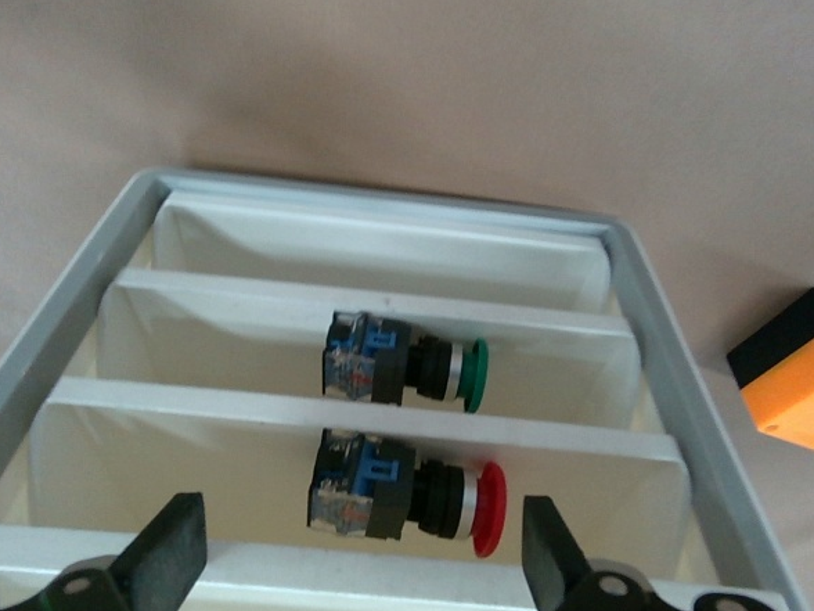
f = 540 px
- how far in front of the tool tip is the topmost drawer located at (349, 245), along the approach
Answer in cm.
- The along-axis distance from the fingertips to the topmost drawer located at (349, 245) works out to 16.0 cm.
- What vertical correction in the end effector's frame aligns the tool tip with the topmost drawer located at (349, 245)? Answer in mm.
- The up/down move of the end effector in its own frame that lines it up with the topmost drawer located at (349, 245) is 93 mm up.
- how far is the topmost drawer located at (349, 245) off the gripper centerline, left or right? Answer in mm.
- With respect to the gripper tips, the lateral displacement of the topmost drawer located at (349, 245) is 19 mm to the left.
